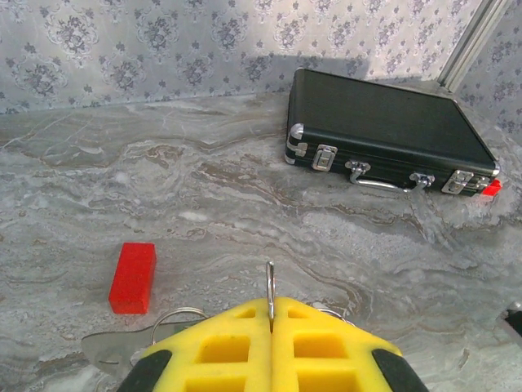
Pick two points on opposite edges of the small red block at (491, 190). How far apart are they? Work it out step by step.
Real span ≈ 2.8 cm
Edge pixels: (486, 195), (500, 182)
Span in the image = √((500 − 486)² + (195 − 182)²) = 19 px
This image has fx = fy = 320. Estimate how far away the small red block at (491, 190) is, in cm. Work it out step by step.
Distance = focal length × real span / span in the image = 320 × 2.8 / 19 = 47.2 cm
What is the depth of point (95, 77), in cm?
49.7
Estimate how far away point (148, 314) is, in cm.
29.7
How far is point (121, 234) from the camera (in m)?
0.350
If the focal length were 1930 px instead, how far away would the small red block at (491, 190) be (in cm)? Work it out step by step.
Distance = focal length × real span / span in the image = 1930 × 2.8 / 19 = 284.4 cm
